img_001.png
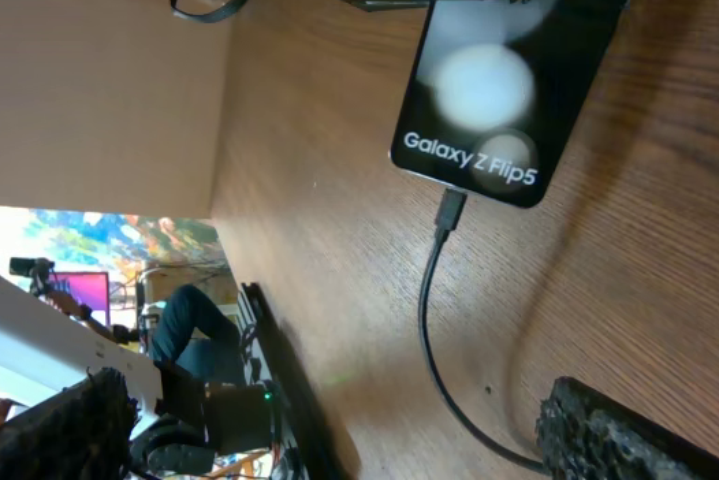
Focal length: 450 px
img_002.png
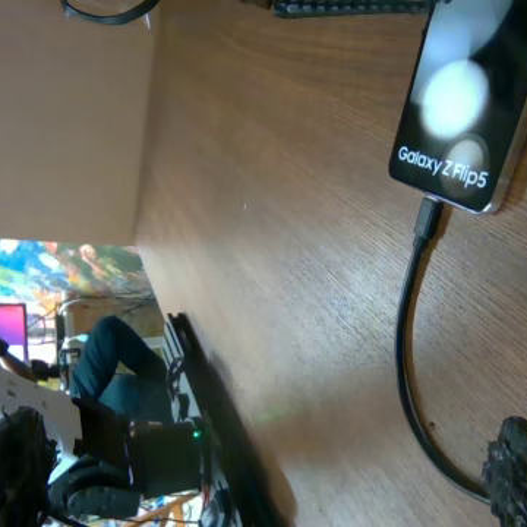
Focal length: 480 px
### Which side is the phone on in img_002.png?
Right.

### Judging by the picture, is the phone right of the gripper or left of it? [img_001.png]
Right.

